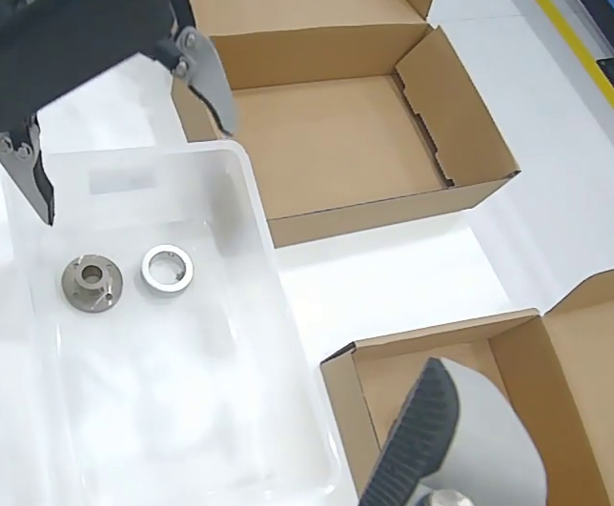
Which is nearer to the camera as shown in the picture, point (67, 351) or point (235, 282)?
point (67, 351)

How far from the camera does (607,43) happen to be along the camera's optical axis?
201.2cm

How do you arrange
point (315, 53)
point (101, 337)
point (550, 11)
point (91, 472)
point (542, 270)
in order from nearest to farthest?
point (91, 472)
point (101, 337)
point (315, 53)
point (542, 270)
point (550, 11)

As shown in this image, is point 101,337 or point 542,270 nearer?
point 101,337

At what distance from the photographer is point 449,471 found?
80mm

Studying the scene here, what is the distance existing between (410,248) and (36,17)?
484mm

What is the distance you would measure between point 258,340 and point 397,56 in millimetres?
430

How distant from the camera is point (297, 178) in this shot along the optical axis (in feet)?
1.762

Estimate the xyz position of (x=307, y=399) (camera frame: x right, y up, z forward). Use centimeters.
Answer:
(0.1, -11.6, 35.0)

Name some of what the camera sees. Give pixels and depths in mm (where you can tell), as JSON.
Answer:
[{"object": "clear plastic tray", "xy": [257, 232]}, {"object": "silver ring", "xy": [169, 267]}, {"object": "grey flanged hub", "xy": [89, 285], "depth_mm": 381}]

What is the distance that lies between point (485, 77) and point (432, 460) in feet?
5.813

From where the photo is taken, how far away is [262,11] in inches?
21.55

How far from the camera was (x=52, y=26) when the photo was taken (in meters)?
0.112

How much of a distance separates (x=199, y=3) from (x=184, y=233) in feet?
0.854

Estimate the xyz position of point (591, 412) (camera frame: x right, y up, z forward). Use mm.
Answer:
(263, -150, 458)

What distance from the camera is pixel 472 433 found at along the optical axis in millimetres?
83

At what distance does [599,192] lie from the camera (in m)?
1.650

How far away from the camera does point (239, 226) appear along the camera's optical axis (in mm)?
413
